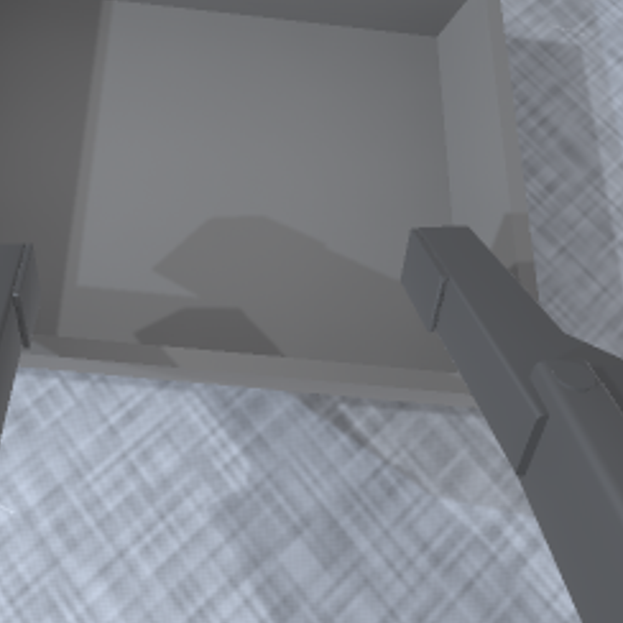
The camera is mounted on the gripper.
Pixel (509, 228) lies at roughly 0.143 m from the camera.
Measured in 3D, the distance from the tray at pixel (200, 151) to pixel (225, 312) is 0.039 m.
The tray at pixel (200, 151) has a depth from the camera of 0.149 m.
In camera coordinates, pixel (593, 284) has a depth of 0.176 m.
